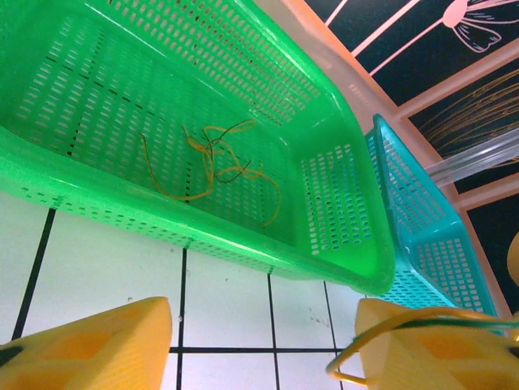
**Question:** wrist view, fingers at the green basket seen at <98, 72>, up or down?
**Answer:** up

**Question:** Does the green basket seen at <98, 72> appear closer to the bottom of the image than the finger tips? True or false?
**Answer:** false

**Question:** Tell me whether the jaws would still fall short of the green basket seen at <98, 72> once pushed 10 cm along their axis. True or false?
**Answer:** true

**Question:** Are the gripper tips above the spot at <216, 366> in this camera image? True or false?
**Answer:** true

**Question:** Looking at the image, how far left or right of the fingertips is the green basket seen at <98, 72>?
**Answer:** left by 13.6 cm

